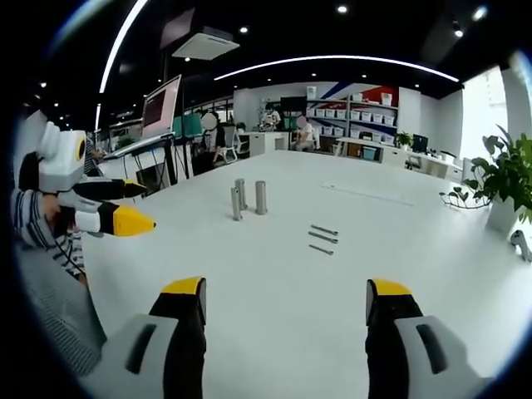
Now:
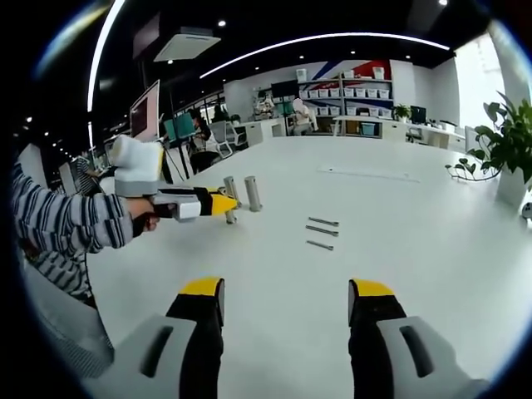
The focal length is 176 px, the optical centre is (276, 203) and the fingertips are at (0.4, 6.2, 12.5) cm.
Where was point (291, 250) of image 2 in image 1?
[292, 254]
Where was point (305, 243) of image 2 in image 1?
[307, 246]
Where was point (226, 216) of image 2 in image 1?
[233, 215]
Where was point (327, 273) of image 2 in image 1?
[327, 278]
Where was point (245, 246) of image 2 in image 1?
[250, 244]
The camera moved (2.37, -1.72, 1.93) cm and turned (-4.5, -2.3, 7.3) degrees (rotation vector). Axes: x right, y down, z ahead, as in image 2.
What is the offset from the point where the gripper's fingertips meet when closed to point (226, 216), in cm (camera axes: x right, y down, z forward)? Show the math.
Match in image 1: (233, 215)
Lens distortion: small
Corrected for the turn = (233, 215) rotated by (4.5, 2.3, -7.3) degrees = (242, 206)
Disparity in x = 242 − 226 = 16 px
Pixels from centre = 242 − 276 = -34 px
Depth = (focal length × move right − pixels from centre × move ahead) ÷ disparity = (176 × 2.37 − (-34) × 1.93) ÷ 16 = (417.12 − (-65.62)) ÷ 16 = 482.74 ÷ 16 = 30.2 cm
Right of the camera ≈ -8.9 cm
Down from the camera ≈ 2.4 cm
From the fingertips = (right, down, depth) − fingertips = (-8.9, 2.4, 30.2) − (0.4, 6.2, 12.5) = (-9.3, -3.8, 17.7) cm
Would the fingertips close on that exact spot? no
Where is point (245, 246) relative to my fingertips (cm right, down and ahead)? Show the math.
Match in image 1: (250, 244)
Lens distortion: small
Corrected for the turn = (250, 244) rotated by (4.5, 2.3, -7.3) degrees = (262, 232)
Disparity in x = 262 − 245 = 17 px
Pixels from centre = 262 − 276 = -14 px
Depth = (focal length × move right − pixels from centre × move ahead) ÷ disparity = (176 × 2.37 − (-14) × 1.93) ÷ 17 = (417.12 − (-27.02)) ÷ 17 = 444.14 ÷ 17 = 26.1 cm
Right of the camera ≈ -4.8 cm
Down from the camera ≈ 6.7 cm
From the fingertips = (right, down, depth) − fingertips = (-4.8, 6.7, 26.1) − (0.4, 6.2, 12.5) = (-5.2, 0.5, 13.6) cm
Would the fingertips close on that exact spot? no
